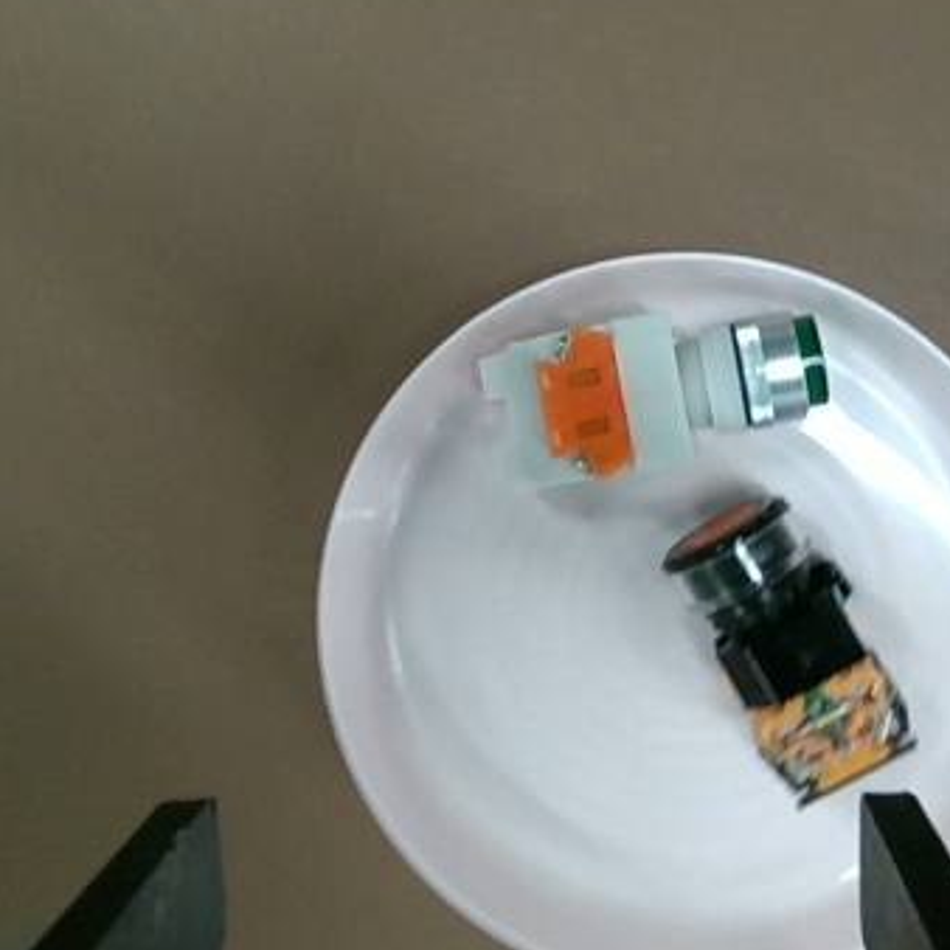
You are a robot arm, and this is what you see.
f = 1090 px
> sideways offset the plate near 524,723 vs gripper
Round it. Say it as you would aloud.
one centimetre to the left
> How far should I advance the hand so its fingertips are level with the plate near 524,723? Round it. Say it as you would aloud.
twelve centimetres
